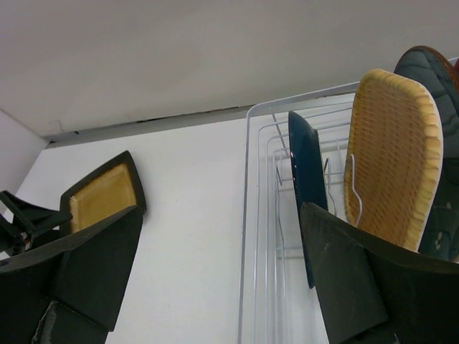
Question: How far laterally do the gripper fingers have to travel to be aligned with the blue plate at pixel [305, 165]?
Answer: For the blue plate at pixel [305, 165]: 83 millimeters right.

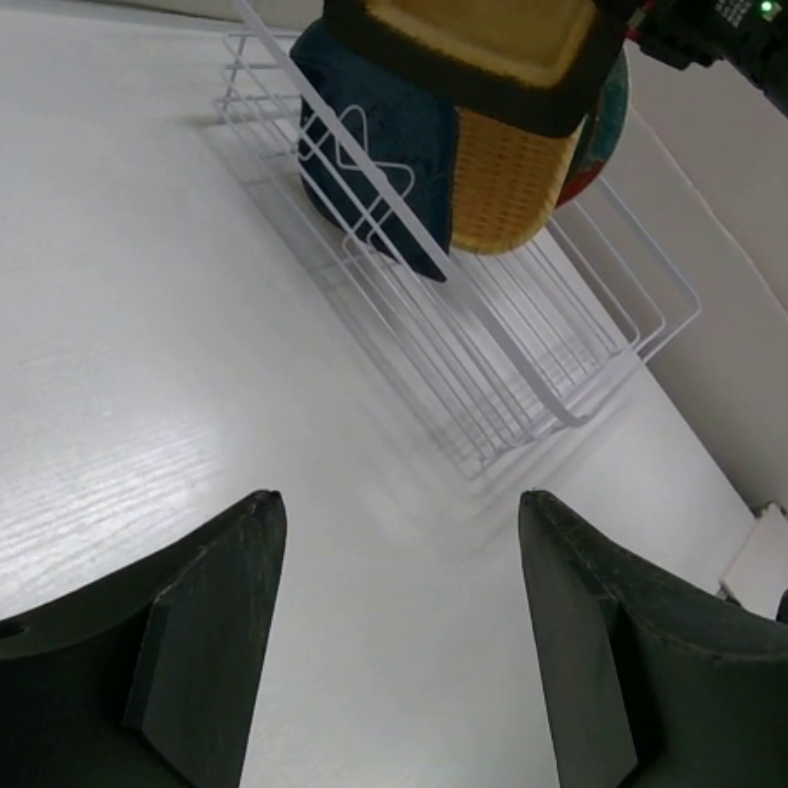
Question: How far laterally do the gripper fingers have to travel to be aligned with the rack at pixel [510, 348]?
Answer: For the rack at pixel [510, 348]: 65 millimeters right.

